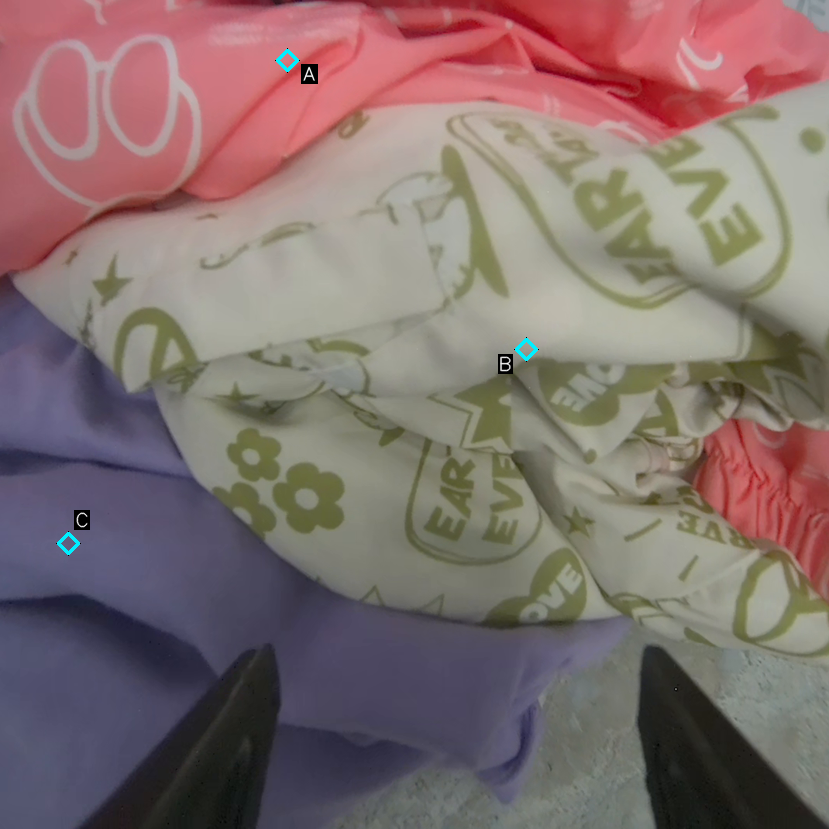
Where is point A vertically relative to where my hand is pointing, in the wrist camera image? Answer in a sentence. Looking through the wrist camera, the vertical separation between the gripper's forward line and point A is 9.4 centimeters up.
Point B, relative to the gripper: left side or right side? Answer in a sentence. Horizontally, point B is offset from the gripper to the right.
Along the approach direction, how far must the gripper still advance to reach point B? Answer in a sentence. Ignoring sideways offset, point B is ahead of the fingertips along the approach axis by 1.8 centimeters.
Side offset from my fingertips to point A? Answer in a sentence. For the fingers to line up with point A, the hand should shift 3.6 centimeters left.
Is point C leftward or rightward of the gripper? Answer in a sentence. Relative to my fingers, point C is on my left.
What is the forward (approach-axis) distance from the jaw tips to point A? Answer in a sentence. Depth-wise, along the approach, point A lies in front of the fingers by 7.2 centimeters.
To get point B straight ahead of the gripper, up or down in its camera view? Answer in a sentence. In the gripper's camera frame, the direction toward point B is up.
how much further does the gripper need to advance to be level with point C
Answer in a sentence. The remaining forward travel before the fingers are even with point C is 2.4 centimeters.
